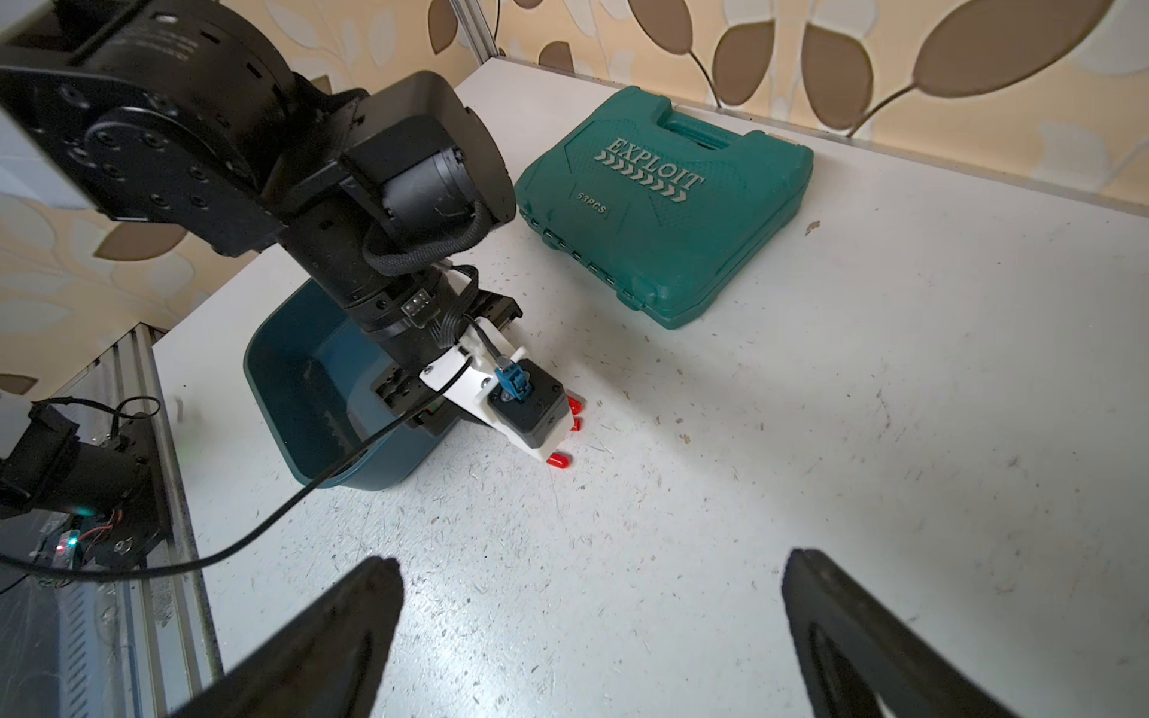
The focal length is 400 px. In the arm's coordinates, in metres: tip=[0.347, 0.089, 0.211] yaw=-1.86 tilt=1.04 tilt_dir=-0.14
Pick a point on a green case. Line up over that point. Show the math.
Green case: at (656, 195)
Going straight down, the gripper lands at: (665, 607)
Error right in the image ~ 0.028 m (measured in the arm's xy plane; from this camera angle, the point appears left of the landing spot)
Error up in the image ~ 0.299 m
Image right, in the arm's axes = (cos(yaw), sin(yaw)) = (cos(-1.86), sin(-1.86)) = (-0.285, -0.958)
Image up, in the arm's axes = (-sin(yaw), cos(yaw)) = (0.958, -0.285)
Move = error right * image right + error up * image up = 0.028 * (-0.285, -0.958) + 0.299 * (0.958, -0.285) = (0.278, -0.112) m
Goal = tip + move = (0.347, 0.089) + (0.278, -0.112) = (0.625, -0.023) m
Length of the move = sqrt(0.278**2 + (-0.112)**2) = 0.300 m
Lined up to begin with (within 0.02 m)? 0.300 >= 0.02, so no
